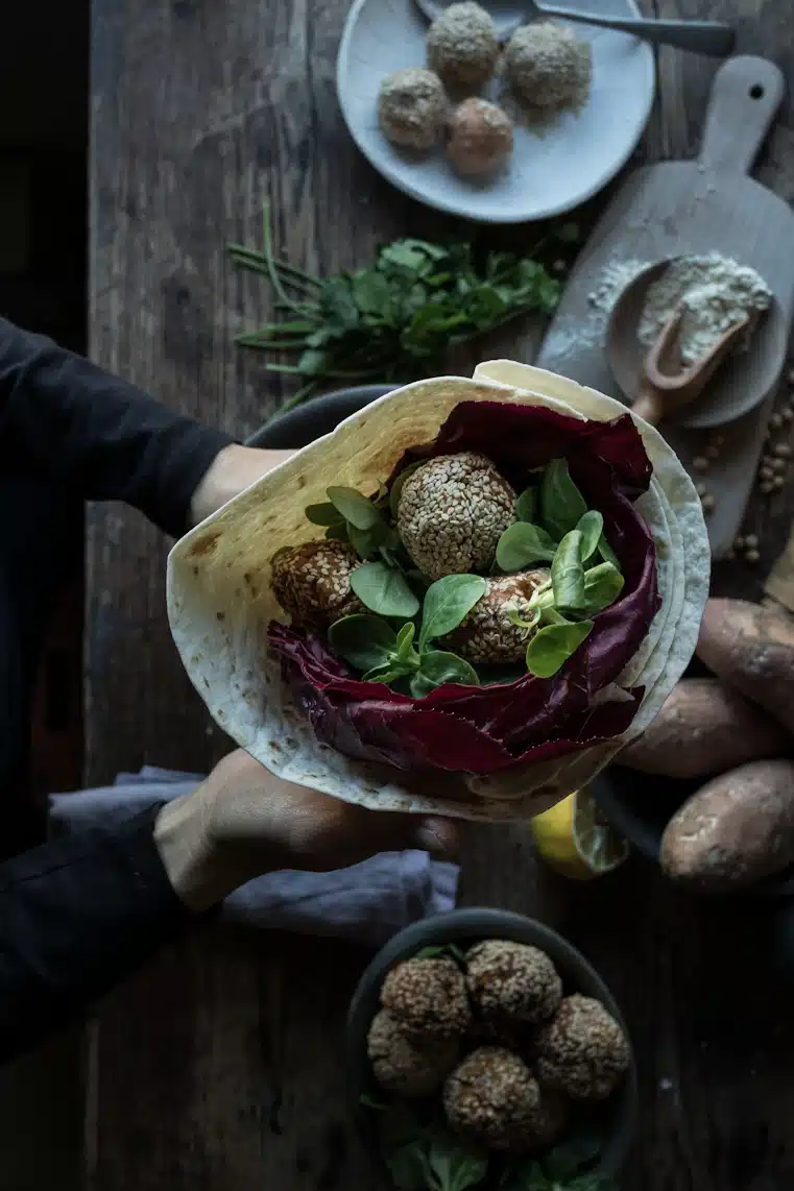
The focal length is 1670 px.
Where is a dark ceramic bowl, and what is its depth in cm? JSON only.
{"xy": [471, 932], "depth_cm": 86.2}
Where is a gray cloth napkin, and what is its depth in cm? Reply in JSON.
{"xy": [286, 894], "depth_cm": 90.2}
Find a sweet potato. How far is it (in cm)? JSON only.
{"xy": [704, 732], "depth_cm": 85.9}
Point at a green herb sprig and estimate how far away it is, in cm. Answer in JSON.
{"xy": [392, 308], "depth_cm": 91.0}
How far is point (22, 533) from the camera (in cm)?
97.7
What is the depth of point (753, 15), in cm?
96.8
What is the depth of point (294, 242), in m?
0.954
